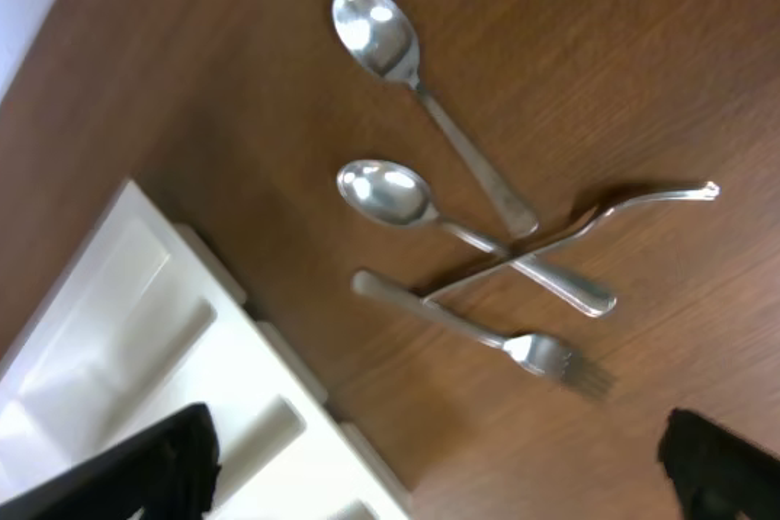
Operator: I need to know whether the fork handle seen at (374,286) is less than 60 centimeters from the hand's fingertips.
1) Yes
2) No
Robot: 1) Yes
